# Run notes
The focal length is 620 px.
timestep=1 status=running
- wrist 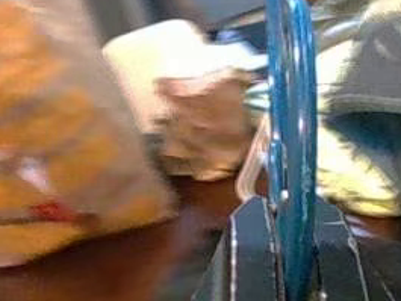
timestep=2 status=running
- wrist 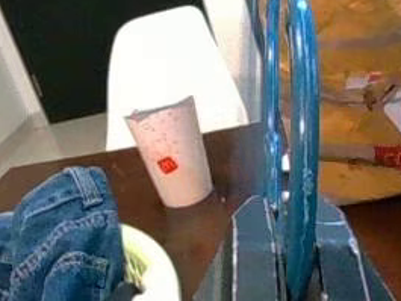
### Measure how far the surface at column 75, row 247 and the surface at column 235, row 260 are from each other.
377mm

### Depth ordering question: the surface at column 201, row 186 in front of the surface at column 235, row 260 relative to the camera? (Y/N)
N

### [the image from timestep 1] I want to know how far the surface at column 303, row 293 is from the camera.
80mm

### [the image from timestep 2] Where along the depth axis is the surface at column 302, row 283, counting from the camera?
84mm

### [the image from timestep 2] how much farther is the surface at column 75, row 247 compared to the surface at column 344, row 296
368mm

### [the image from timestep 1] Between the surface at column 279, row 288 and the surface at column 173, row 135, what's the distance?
644mm

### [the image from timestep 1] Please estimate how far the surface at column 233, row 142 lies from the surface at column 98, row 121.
173mm

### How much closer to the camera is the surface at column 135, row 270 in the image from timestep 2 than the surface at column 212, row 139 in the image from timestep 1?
253mm

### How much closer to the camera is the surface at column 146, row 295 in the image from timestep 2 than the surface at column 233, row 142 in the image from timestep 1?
311mm

